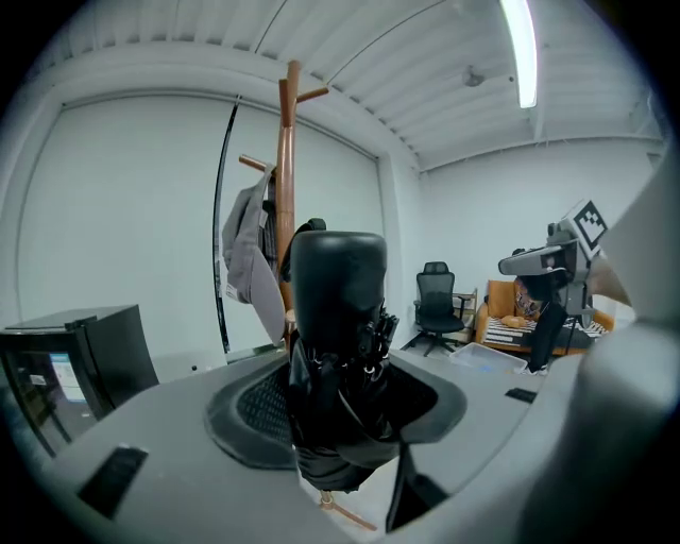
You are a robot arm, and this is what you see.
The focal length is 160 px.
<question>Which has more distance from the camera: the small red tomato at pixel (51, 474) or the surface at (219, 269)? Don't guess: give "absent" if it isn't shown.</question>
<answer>absent</answer>
<question>distance camera the coat stand at pixel (285, 182)
(in cm)
Don't guess: give "absent" if it isn't shown.</question>
<answer>24.8 centimetres</answer>
